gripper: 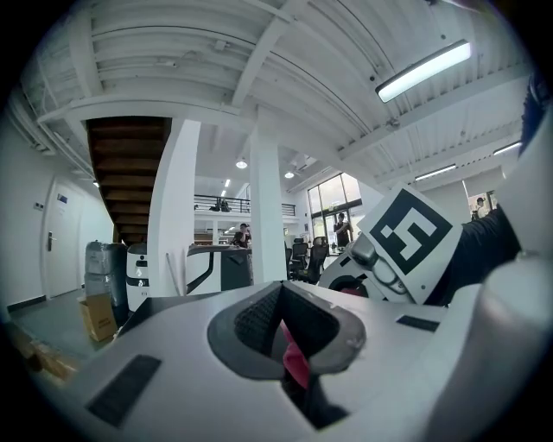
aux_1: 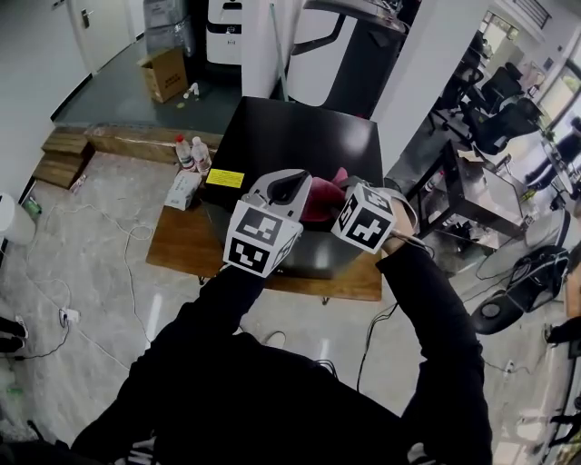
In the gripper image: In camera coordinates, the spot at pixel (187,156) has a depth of 1.61 meters.
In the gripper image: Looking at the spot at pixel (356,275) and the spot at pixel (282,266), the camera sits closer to the spot at pixel (356,275).
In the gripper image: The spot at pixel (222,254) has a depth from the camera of 1.25 meters.
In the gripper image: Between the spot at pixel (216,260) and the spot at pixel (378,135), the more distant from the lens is the spot at pixel (378,135).
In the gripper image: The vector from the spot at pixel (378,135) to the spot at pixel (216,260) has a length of 2.76 meters.
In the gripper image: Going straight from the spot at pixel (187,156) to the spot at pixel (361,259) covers 2.30 meters.
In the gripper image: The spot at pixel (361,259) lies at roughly 0.11 meters from the camera.
